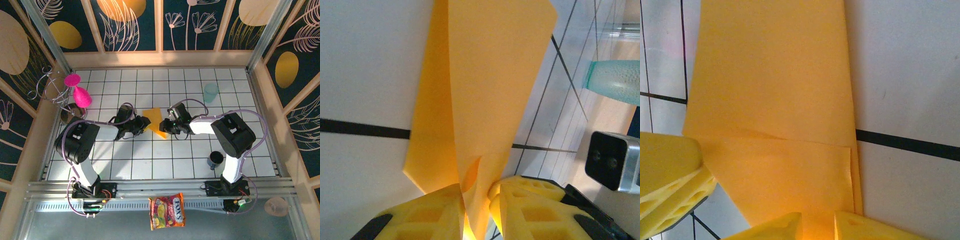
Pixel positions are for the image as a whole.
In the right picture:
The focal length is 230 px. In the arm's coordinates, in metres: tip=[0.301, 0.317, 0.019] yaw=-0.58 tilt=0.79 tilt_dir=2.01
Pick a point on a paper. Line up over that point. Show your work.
Paper: at (773, 86)
Spot straight below the gripper: (823, 220)
Offset right in the picture ~ -0.028 m
Offset up in the picture ~ 0.058 m
Picture right, in the arm's axes = (cos(yaw), sin(yaw)) = (cos(-0.58), sin(-0.58)) = (0.836, -0.548)
Picture up, in the arm's axes = (-sin(yaw), cos(yaw)) = (0.548, 0.836)
Move = offset right * picture right + offset up * picture up = -0.028 * (0.836, -0.548) + 0.058 * (0.548, 0.836) = (0.008, 0.064) m
Target = tip + move = (0.301, 0.317) + (0.008, 0.064) = (0.309, 0.381) m
Length of the move = sqrt(0.008**2 + 0.064**2) = 0.064 m
Lined up already (within 0.02 m)? 0.064 >= 0.02, so no
